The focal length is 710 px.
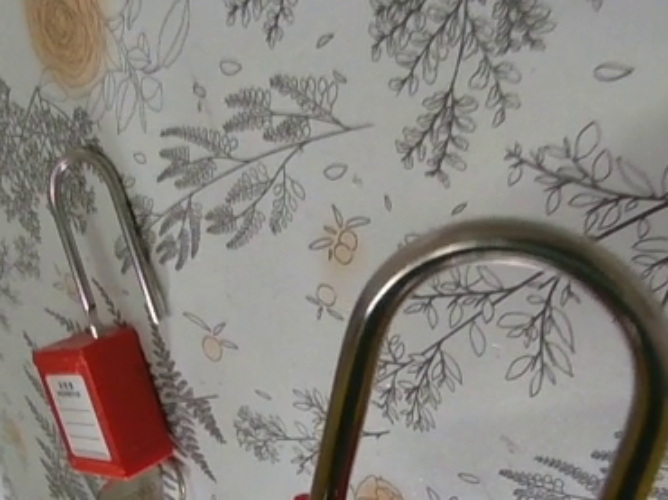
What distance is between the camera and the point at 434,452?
6.33 inches

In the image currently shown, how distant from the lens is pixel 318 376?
17.8cm

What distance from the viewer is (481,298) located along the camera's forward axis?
14.1cm

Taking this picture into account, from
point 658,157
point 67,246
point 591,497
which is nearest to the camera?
point 658,157

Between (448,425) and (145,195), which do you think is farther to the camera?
(145,195)

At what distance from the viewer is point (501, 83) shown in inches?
4.94

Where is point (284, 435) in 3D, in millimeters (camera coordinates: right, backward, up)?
(-14, -194, -52)

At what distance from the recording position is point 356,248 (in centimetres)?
15.7

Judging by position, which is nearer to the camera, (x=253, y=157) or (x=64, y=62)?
(x=253, y=157)

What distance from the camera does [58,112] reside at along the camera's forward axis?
0.217m

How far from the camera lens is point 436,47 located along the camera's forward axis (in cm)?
13.1

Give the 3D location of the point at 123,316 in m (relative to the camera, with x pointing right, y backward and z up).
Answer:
(-0.069, -0.229, -0.022)

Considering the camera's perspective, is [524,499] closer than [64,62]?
Yes

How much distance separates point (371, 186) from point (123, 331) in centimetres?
11.4

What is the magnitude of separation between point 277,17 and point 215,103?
2.9cm

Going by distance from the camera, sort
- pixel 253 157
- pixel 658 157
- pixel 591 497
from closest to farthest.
pixel 658 157
pixel 591 497
pixel 253 157

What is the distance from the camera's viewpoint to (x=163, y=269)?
0.207m

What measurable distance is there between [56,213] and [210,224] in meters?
0.063

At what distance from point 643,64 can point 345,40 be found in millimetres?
58

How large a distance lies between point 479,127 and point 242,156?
0.064 metres

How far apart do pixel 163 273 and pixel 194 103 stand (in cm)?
5.5

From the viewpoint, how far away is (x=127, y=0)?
18.2cm

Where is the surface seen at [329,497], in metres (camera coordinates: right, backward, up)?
(-0.001, -0.078, -0.028)
